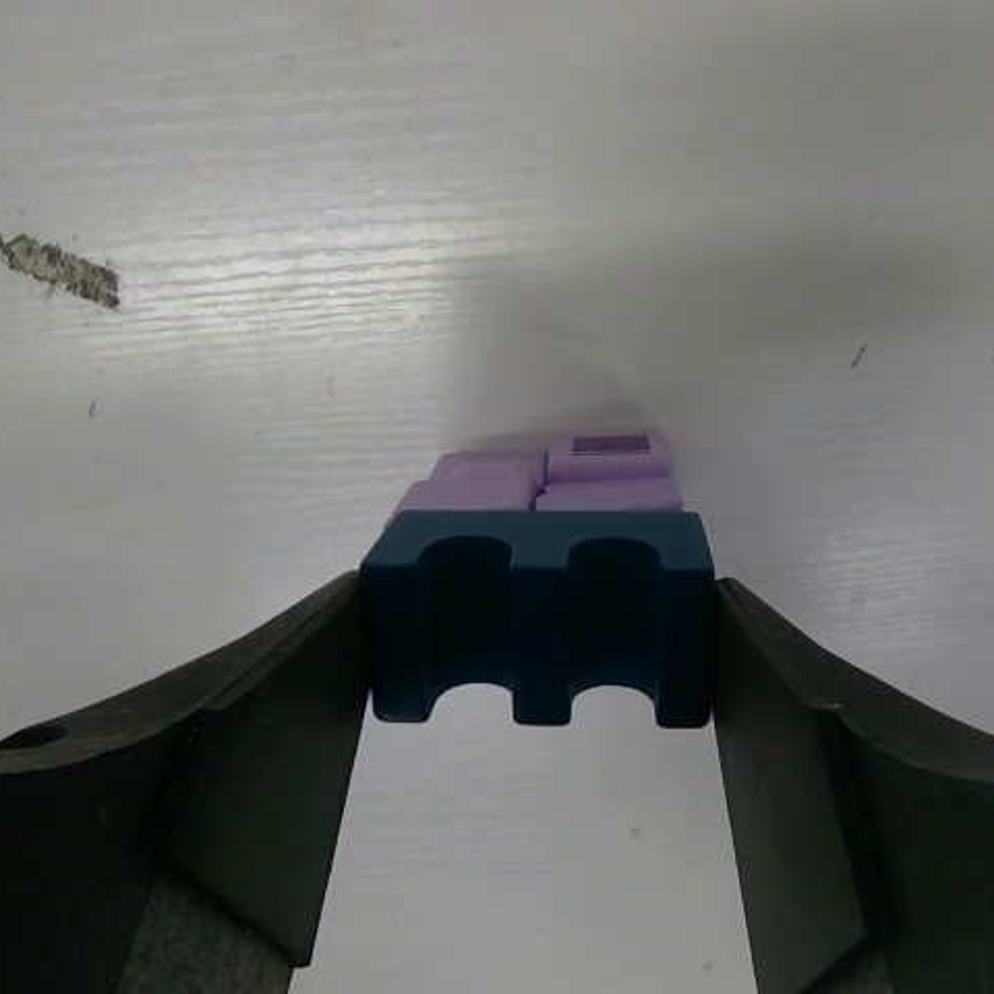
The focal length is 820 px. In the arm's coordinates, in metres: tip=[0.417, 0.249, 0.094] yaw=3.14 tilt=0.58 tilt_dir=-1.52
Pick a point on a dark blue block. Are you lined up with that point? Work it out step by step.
Dark blue block: at (541, 605)
Spot straight below the gripper: (539, 595)
Gap right in the image ~ 0.001 m
Gap up in the image ~ 0.004 m
Image right, in the arm's axes = (cos(yaw), sin(yaw)) = (cos(3.14), sin(3.14)) = (-1.000, 0.002)
Image up, in the arm's axes = (-sin(yaw), cos(yaw)) = (-0.002, -1.000)
Move = gap right * image right + gap up * image up = 0.001 * (-1.000, 0.002) + 0.004 * (-0.002, -1.000) = (-0.001, -0.004) m
Target = tip + move = (0.417, 0.249) + (-0.001, -0.004) = (0.416, 0.245) m
Distance to move = sqrt((-0.001)**2 + (-0.004)**2) = 0.004 m
Lined up (within 0.02 m)? 0.004 < 0.02, so yes
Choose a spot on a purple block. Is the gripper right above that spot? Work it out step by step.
Purple block: at (609, 495)
Spot straight below the gripper: (539, 595)
Gap right in the image ~ 0.012 m
Gap up in the image ~ 0.011 m
Image right, in the arm's axes = (cos(yaw), sin(yaw)) = (cos(3.14), sin(3.14)) = (-1.000, 0.002)
Image up, in the arm's axes = (-sin(yaw), cos(yaw)) = (-0.002, -1.000)
Move = gap right * image right + gap up * image up = 0.012 * (-1.000, 0.002) + 0.011 * (-0.002, -1.000) = (-0.012, -0.011) m
Target = tip + move = (0.417, 0.249) + (-0.012, -0.011) = (0.405, 0.238) m
Distance to move = sqrt((-0.012)**2 + (-0.011)**2) = 0.016 m
Lined up (within 0.02 m)? 0.016 < 0.02, so yes
